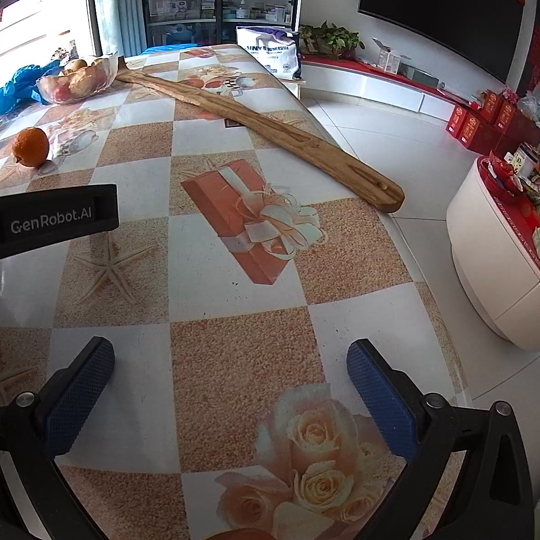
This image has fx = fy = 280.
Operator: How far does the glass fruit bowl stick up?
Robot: 0.044 m
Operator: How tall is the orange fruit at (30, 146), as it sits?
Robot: 0.035 m
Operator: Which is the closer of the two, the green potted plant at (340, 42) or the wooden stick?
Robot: the wooden stick
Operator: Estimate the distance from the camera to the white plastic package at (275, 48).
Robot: 1.177 m
